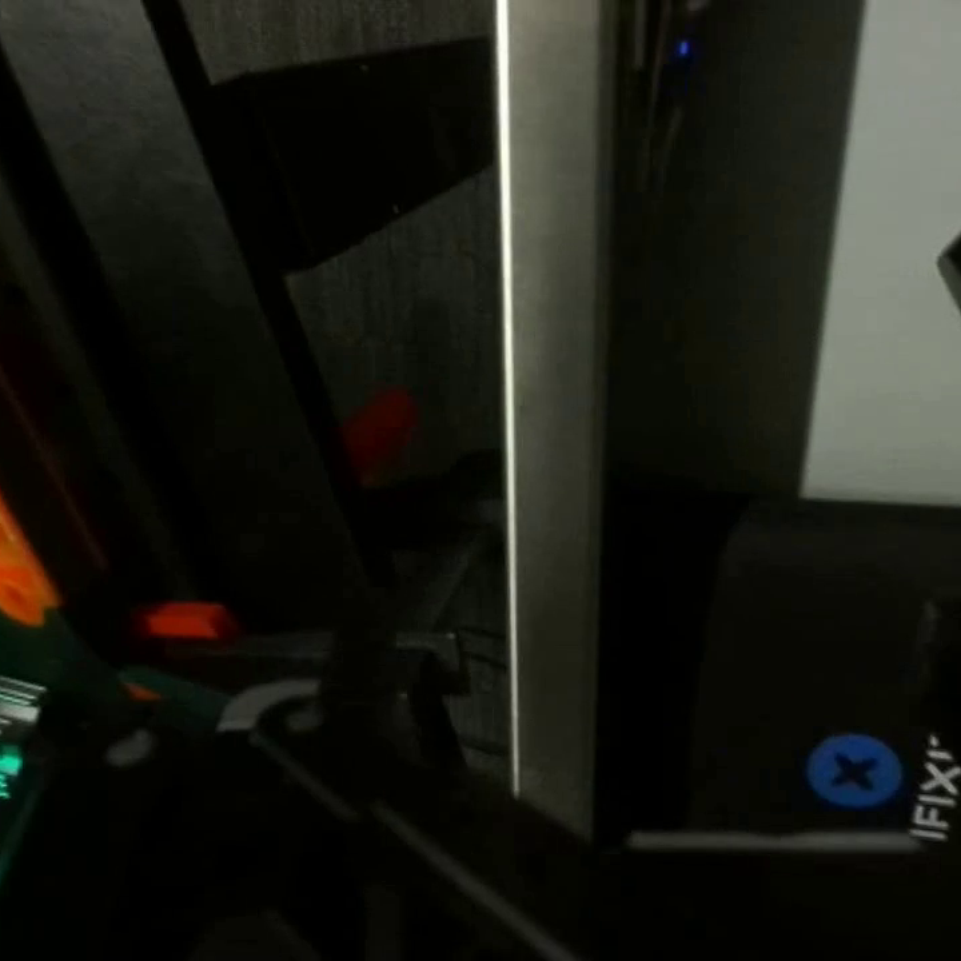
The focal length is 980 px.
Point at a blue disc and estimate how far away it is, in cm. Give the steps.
Pixel: (853, 769)
Edge pixels: (806, 770), (902, 770)
Size in pixels = 902 - 806 = 96 px
True size ≈ 2.1 cm
Distance from the camera = focal length × true size / size in pixels = 980 × 2.1 / 96 = 21.4 cm
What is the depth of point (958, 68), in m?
0.19
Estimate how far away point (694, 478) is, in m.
0.24
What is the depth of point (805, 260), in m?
0.22
